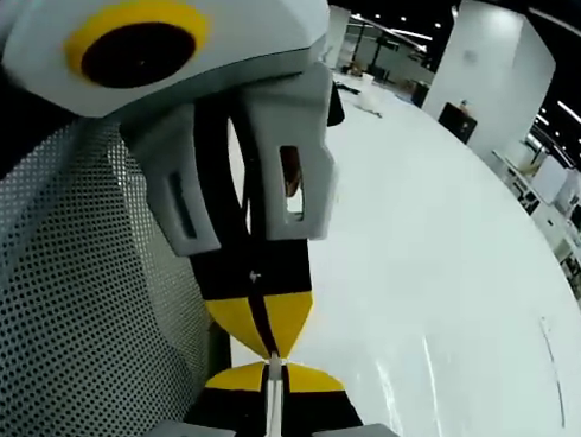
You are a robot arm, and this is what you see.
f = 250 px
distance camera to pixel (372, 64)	175.8 inches.
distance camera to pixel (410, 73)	153.7 inches.
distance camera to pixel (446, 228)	15.1 inches.
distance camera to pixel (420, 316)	9.3 inches.
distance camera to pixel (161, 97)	2.5 inches.
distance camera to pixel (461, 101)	75.0 inches.
